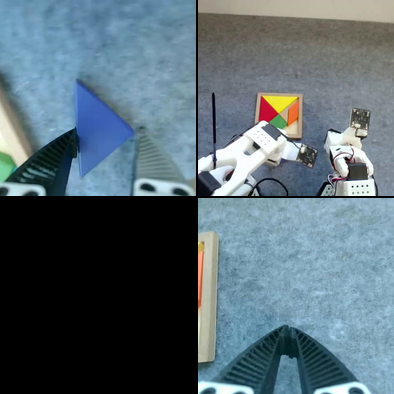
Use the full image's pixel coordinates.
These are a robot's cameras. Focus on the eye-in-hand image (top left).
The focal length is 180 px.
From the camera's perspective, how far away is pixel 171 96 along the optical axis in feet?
0.358

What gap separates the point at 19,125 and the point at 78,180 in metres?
0.061

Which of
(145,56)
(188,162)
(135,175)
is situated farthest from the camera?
(188,162)

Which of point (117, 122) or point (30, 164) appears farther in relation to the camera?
point (117, 122)

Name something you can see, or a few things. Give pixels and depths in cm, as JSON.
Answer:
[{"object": "wooden tray", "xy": [2, 110], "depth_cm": 10.3}, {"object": "blue triangle", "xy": [98, 126], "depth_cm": 10.9}]

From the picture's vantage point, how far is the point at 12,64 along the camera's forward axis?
3.98 inches

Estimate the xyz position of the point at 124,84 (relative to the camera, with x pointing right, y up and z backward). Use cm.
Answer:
(1.5, 0.8, -10.6)

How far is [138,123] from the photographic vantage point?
0.383 ft

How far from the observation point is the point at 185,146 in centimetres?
12.3

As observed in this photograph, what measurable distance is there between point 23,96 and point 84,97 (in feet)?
0.123

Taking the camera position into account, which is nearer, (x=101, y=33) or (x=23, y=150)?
(x=101, y=33)

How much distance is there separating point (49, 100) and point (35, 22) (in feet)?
0.144

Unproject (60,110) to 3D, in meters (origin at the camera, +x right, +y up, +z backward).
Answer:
(-0.023, -0.008, -0.113)

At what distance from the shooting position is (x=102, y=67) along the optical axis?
102mm

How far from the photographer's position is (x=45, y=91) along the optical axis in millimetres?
108

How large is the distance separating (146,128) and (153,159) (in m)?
0.030

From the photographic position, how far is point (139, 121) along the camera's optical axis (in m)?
0.116

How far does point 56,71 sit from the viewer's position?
0.337ft
